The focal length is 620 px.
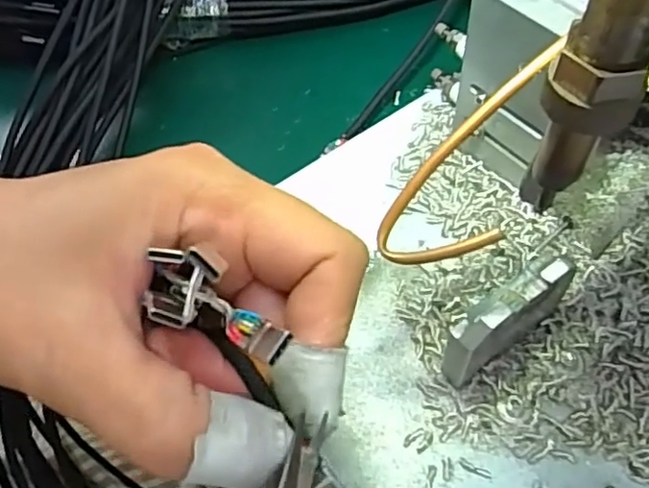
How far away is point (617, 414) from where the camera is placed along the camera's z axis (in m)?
0.220

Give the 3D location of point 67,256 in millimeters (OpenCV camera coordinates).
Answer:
(-58, 3, 141)

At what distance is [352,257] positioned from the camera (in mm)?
149

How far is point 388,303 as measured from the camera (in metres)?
0.252

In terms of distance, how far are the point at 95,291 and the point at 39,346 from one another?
0.053ft

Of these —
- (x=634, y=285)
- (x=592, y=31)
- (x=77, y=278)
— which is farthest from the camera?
(x=634, y=285)

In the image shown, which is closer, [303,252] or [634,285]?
[303,252]

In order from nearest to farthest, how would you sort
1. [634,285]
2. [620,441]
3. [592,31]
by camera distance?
1. [592,31]
2. [620,441]
3. [634,285]

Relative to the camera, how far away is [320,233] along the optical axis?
0.147 m

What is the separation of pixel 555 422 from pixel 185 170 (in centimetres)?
15.8

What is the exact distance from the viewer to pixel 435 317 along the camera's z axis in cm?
24.4

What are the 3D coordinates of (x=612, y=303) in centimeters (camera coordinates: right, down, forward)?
(11.1, 2.3, 24.0)

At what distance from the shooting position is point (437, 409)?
227mm

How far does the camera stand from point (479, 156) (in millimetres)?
282

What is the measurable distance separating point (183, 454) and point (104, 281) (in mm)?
43

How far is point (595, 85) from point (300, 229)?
6.9 centimetres

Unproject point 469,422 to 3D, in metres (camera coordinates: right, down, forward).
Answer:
(0.052, 0.064, 0.223)

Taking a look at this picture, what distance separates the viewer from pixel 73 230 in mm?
142

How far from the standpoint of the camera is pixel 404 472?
21.6 cm

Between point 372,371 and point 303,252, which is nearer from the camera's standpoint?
point 303,252

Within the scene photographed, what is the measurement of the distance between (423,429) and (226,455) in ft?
0.359

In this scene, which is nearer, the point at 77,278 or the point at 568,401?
the point at 77,278
